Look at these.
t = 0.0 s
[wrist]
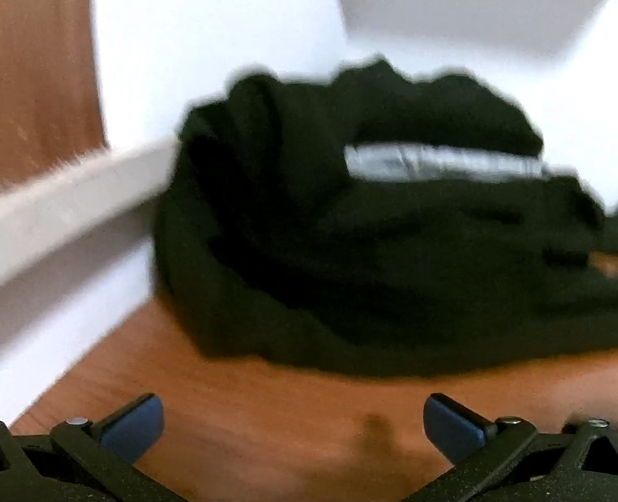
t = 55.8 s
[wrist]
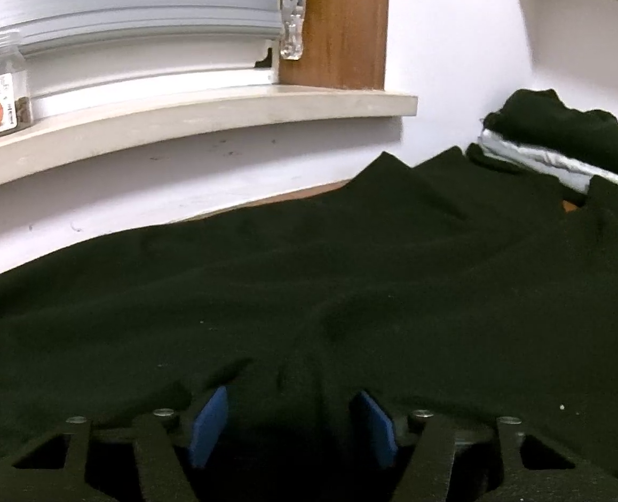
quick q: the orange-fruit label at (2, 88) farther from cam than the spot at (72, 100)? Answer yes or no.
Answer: No.
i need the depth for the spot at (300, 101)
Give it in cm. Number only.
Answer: 35.9
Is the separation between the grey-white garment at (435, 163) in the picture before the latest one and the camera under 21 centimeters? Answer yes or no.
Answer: No.
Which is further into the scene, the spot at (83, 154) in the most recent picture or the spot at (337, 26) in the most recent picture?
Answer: spot at (337, 26) in the most recent picture
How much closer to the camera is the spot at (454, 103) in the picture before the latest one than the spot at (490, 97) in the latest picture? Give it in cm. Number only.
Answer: 21.8
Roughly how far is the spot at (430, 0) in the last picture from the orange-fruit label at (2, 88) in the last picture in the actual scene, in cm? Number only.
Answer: 53.2
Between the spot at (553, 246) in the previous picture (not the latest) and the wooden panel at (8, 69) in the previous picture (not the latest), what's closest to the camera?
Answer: wooden panel at (8, 69) in the previous picture (not the latest)
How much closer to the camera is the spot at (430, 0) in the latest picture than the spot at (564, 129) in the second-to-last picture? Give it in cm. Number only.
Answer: 13.4
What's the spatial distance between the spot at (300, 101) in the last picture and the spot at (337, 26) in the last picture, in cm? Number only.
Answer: 12.2
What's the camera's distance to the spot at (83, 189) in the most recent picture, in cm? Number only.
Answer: 29.1
